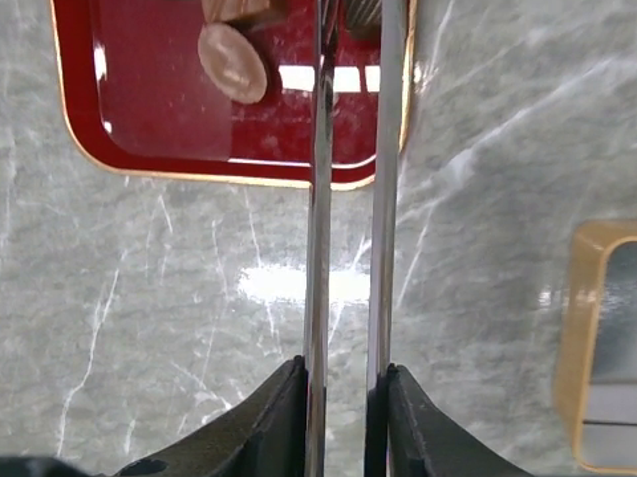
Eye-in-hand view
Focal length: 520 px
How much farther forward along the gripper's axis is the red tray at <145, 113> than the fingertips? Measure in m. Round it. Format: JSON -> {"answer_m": 0.16}
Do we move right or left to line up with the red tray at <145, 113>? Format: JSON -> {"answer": "left"}
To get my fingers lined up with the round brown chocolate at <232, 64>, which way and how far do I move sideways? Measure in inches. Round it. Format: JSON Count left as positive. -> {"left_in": 2}
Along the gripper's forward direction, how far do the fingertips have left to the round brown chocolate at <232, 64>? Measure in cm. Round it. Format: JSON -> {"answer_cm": 15}
